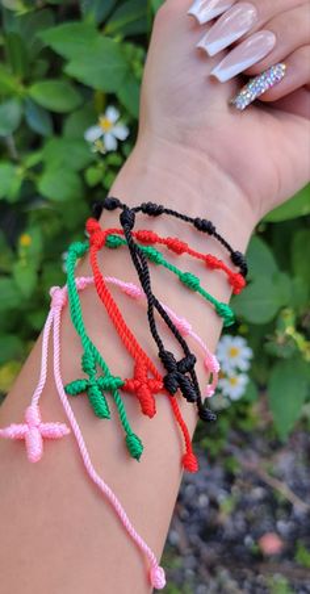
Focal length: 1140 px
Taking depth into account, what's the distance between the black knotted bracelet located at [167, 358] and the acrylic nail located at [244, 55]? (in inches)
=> Just about 5.6 inches.
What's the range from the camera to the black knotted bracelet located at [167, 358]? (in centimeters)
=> 39.6 centimeters.
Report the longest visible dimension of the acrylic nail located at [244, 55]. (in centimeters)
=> 2.9 centimeters.
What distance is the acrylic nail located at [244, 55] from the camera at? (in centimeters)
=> That's 46.5 centimeters.
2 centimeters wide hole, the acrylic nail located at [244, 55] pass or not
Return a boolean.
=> true
